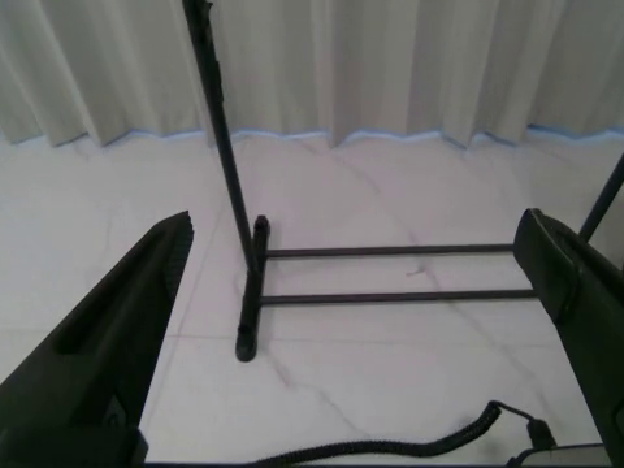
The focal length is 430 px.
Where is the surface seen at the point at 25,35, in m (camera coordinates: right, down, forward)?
(-0.846, -0.587, 1.254)

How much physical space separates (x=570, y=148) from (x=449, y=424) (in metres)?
1.047

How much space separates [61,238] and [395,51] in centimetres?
108.0

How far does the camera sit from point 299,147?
4.645 feet

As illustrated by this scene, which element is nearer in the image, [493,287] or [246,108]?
[493,287]

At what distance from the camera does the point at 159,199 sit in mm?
1237

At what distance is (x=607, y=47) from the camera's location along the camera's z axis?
1171 mm

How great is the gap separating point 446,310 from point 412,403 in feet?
0.766

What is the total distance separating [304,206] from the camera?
3.930 feet

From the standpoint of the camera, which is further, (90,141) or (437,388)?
(90,141)

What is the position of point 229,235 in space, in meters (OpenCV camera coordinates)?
(-0.216, 0.005, 1.119)

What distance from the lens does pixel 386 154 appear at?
1372mm

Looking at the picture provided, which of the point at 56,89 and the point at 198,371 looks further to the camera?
the point at 56,89

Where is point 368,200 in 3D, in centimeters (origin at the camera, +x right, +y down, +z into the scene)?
(16.3, -9.5, 120.2)

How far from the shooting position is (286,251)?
1040 mm

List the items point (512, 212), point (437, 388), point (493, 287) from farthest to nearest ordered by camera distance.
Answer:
point (512, 212) → point (493, 287) → point (437, 388)

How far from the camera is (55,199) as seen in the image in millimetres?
1253

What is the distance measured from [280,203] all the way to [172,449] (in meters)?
0.681

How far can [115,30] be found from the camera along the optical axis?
1.276 m

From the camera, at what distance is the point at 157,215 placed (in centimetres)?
116.1

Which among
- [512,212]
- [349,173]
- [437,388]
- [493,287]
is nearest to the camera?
[437,388]

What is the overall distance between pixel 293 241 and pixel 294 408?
444mm

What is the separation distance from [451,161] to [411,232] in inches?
14.37
